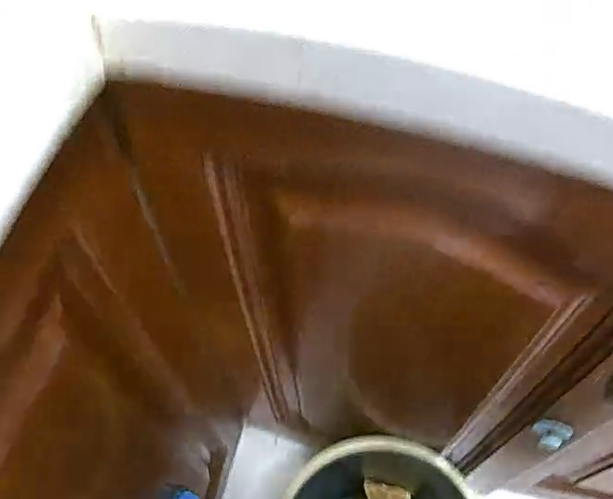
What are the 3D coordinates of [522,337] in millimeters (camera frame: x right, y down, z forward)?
(155, 62, 392)

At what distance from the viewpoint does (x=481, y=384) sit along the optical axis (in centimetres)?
48.7

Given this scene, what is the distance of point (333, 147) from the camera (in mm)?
296

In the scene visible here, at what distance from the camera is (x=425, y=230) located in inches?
13.05

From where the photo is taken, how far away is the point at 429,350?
18.40 inches

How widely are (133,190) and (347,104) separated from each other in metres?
0.188

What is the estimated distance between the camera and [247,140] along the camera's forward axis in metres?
0.312

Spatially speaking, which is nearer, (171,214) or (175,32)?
(175,32)

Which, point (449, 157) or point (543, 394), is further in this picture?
point (543, 394)

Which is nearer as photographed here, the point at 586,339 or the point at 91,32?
the point at 91,32

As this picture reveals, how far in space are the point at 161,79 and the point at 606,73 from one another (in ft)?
0.709

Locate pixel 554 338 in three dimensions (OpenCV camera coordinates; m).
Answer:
(0.175, 0.060, 0.378)

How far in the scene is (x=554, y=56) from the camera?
0.234m

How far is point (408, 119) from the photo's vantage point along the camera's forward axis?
0.260 m

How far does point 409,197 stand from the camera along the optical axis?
30.9cm

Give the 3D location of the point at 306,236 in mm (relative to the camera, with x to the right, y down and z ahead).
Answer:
(0, -9, 379)

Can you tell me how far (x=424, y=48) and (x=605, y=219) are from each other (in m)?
0.127

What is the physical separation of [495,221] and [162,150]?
7.82 inches

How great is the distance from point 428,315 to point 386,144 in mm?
179

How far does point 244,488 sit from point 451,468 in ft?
1.222

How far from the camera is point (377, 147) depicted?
0.284 meters
